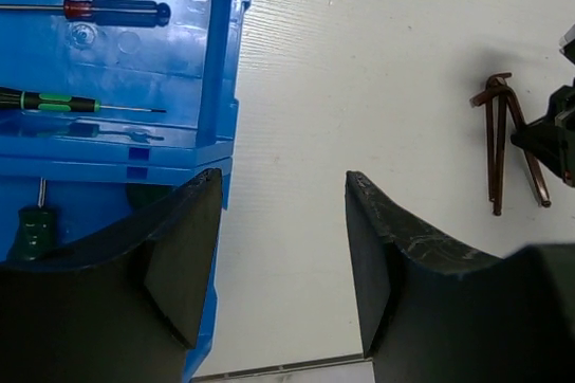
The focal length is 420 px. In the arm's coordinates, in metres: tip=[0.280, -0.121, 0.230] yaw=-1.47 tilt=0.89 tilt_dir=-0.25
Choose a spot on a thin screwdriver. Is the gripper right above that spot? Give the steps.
Thin screwdriver: pixel (104, 12)
Spot straight below the gripper: (210, 145)
Error right in the image ≈ -0.065 m
Error up in the image ≈ 0.096 m
Image right, in the arm's axes = (cos(yaw), sin(yaw)) = (cos(-1.47), sin(-1.47)) = (0.101, -0.995)
Image up, in the arm's axes = (-sin(yaw), cos(yaw)) = (0.995, 0.101)
Move = error right × image right + error up × image up = -0.065 × (0.101, -0.995) + 0.096 × (0.995, 0.101) = (0.089, 0.074) m
New position = tip + move = (0.280, -0.121) + (0.089, 0.074) = (0.369, -0.047) m
Distance to move = √(0.089² + 0.074²) = 0.116 m
Lined up (within 0.02 m)? 0.116 ≥ 0.02, so no
